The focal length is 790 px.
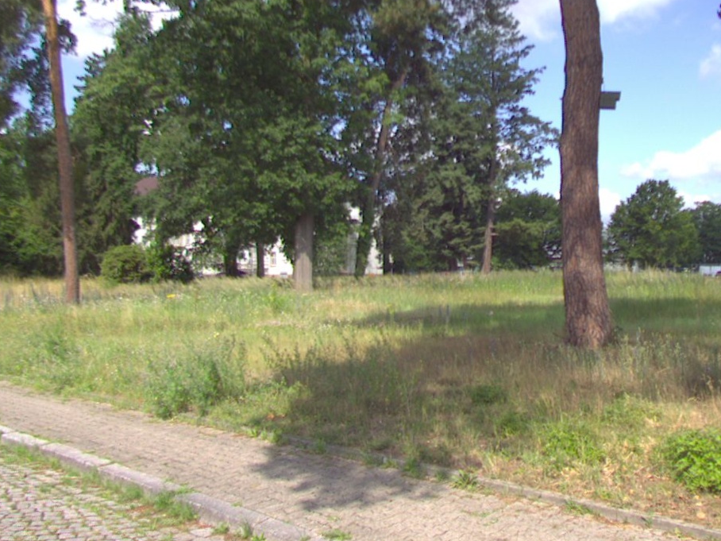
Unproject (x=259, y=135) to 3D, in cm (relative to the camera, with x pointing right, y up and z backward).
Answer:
(-521, 688, -4228)

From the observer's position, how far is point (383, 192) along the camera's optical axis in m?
49.5

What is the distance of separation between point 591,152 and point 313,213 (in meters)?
31.2

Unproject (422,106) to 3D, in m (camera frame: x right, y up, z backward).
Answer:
(4.18, 10.45, -51.90)

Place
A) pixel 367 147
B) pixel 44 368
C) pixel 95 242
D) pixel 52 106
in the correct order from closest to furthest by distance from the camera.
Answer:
pixel 44 368 < pixel 52 106 < pixel 367 147 < pixel 95 242

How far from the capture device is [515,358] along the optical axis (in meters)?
9.44

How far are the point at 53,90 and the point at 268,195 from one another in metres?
12.5

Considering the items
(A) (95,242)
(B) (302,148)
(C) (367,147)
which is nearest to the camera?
(B) (302,148)

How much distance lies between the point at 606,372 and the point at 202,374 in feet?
14.4

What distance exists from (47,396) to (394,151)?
44950 mm

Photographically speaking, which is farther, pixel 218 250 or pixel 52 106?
pixel 218 250

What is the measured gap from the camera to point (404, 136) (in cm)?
5378

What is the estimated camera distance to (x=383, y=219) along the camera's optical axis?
167ft

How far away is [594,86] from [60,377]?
326 inches

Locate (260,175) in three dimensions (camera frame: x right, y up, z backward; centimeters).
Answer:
(-577, 545, -4784)

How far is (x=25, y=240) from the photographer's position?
76070 mm

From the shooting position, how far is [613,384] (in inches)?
315

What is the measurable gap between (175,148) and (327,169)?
747 inches

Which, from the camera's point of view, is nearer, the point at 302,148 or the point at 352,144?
the point at 302,148

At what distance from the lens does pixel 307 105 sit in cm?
4120

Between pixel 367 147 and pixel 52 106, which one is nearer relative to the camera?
pixel 52 106

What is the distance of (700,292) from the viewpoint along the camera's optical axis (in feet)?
79.9

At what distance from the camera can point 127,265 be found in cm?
6264
